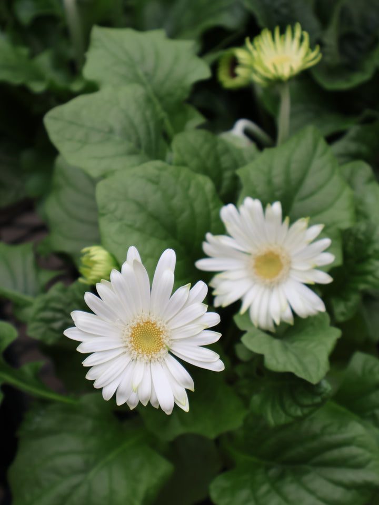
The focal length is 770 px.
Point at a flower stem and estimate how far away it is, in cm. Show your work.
Pixel: (283, 114)
Opposite edges: (282, 143), (285, 82)
Span in the image = √((285 - 282)² + (143 - 82)²) = 61 px
True span ≈ 4.0 cm
Distance from the camera = focal length · true span / span in the image = 770 · 4.0 / 61 = 50.5 cm
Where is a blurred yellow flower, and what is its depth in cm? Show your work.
Pixel: (279, 55)
Opposite edges: (237, 72), (318, 46)
Span in the image = √((318 - 237)² + (72 - 46)²) = 85 px
True span ≈ 5.5 cm
Distance from the camera = focal length · true span / span in the image = 770 · 5.5 / 85 = 49.8 cm
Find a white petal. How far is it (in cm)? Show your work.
Pixel: (203, 364)
Opposite edges: (172, 353), (224, 368)
Span in the image = √((224 - 172)² + (368 - 353)²) = 54 px
True span ≈ 2.7 cm
Distance from the camera = focal length · true span / span in the image = 770 · 2.7 / 54 = 38.5 cm
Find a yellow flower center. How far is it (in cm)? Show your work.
Pixel: (147, 338)
Opposite edges: (131, 321), (163, 358)
Span in the image = √((163 - 131)² + (358 - 321)²) = 49 px
True span ≈ 2.5 cm
Distance from the camera = focal length · true span / span in the image = 770 · 2.5 / 49 = 39.3 cm
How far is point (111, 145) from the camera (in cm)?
49.9
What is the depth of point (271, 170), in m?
0.483
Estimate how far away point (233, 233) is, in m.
0.442
